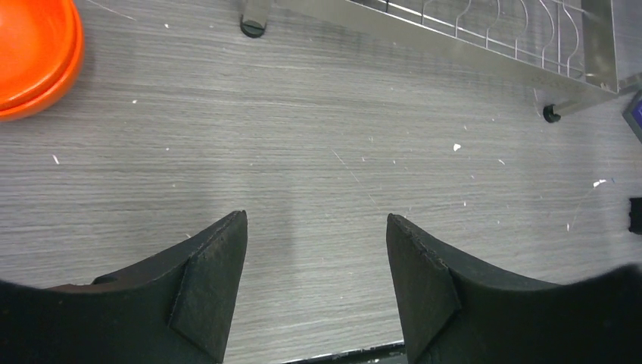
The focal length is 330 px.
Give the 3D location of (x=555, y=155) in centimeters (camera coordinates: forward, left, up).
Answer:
(40.8, -29.6, 3.6)

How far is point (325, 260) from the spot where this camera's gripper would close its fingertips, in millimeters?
152

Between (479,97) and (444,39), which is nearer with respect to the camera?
(444,39)

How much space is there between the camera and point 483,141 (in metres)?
0.372

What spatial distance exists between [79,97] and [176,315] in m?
0.246

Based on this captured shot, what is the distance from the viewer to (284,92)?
30.2 centimetres

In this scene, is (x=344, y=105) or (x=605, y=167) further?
(x=605, y=167)

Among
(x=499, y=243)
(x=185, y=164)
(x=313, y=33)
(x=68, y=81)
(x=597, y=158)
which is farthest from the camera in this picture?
(x=597, y=158)

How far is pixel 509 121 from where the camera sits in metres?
0.390

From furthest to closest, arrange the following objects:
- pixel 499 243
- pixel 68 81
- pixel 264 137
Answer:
pixel 499 243 > pixel 264 137 > pixel 68 81

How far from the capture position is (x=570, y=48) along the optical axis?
1.466 feet

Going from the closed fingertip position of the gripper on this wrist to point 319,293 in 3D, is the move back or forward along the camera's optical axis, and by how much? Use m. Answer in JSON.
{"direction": "forward", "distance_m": 0.137}

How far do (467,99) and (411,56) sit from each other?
8.3cm

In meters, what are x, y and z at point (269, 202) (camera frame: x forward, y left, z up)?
(0.284, 0.045, -0.016)

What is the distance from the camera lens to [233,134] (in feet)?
0.924

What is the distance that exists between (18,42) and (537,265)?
50.6 centimetres

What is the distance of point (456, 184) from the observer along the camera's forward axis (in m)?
0.351

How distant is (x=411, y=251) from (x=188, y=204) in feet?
0.676

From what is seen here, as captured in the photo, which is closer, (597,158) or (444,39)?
(444,39)

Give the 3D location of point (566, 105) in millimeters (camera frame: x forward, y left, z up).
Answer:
(387, -294, 93)

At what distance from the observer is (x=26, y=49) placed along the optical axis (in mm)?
206

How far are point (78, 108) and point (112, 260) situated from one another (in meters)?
0.118

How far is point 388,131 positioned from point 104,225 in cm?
26.1

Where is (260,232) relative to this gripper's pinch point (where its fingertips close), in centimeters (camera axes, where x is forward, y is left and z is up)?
(12.9, 4.9, -2.3)

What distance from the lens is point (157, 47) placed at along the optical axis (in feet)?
0.889

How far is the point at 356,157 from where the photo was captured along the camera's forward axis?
0.317 m

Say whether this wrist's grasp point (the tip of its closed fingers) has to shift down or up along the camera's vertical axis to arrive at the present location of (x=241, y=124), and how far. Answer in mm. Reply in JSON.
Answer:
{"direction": "up", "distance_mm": 69}
